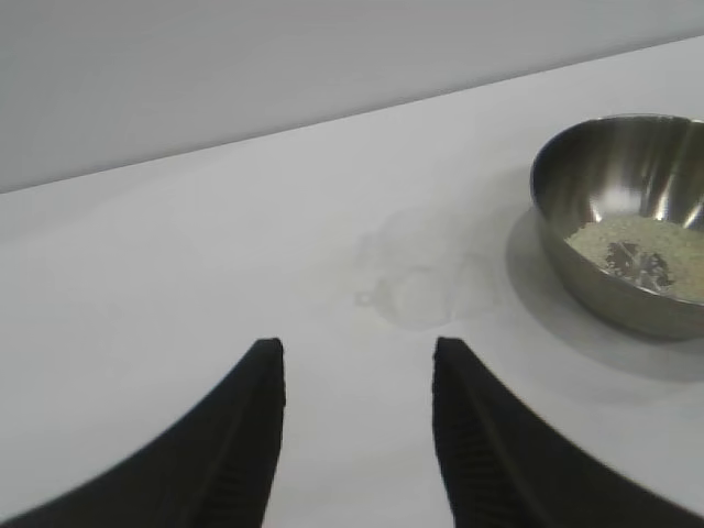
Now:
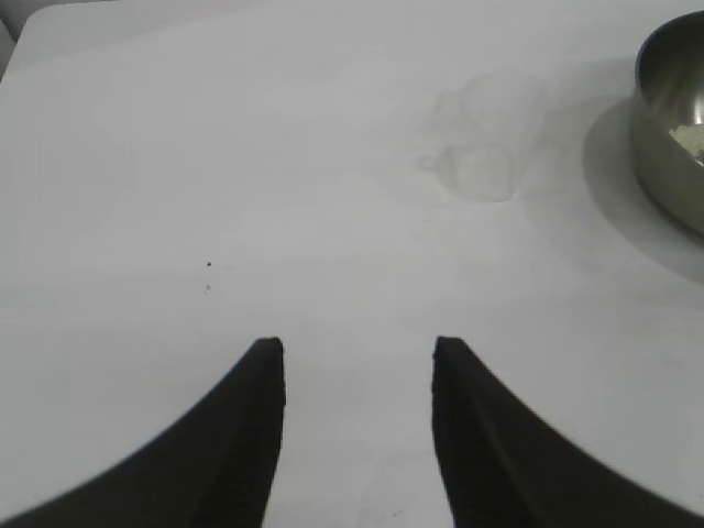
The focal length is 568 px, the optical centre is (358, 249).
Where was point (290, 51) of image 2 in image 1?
[217, 211]
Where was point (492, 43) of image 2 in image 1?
[403, 173]
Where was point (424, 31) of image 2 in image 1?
[339, 172]
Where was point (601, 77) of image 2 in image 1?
[506, 189]
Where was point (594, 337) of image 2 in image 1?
hidden
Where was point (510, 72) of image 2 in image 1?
[425, 197]
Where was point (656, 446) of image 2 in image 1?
out of view
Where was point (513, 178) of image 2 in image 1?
[446, 300]
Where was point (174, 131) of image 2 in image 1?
[111, 312]
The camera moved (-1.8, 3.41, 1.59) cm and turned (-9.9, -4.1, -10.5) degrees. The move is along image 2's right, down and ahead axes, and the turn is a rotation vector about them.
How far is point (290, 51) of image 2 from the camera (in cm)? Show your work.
In image 1: (217, 211)
Lens distortion: small
With the camera's turn undone = (217, 211) rotated by (9.9, 4.1, 10.5) degrees = (274, 90)
Parallax in y = 90 - 51 = 39 px
Pixels from centre = 90 - 249 = -159 px
Depth = (focal length * move down - pixels from centre * move ahead) / parallax = (568 * 3.41 - (-159) * 1.59) / 39 = (1936.88 - (-252.81)) / 39 = 2189.69 / 39 = 56.1 cm
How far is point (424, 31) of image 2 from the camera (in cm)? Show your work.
In image 1: (339, 172)
Lens distortion: small
With the camera's turn undone = (339, 172) rotated by (9.9, 4.1, 10.5) degrees = (404, 70)
Parallax in y = 70 - 31 = 39 px
Pixels from centre = 70 - 249 = -179 px
Depth = (focal length * move down - pixels from centre * move ahead) / parallax = (568 * 3.41 - (-179) * 1.59) / 39 = (1936.88 - (-284.61)) / 39 = 2221.49 / 39 = 57.0 cm
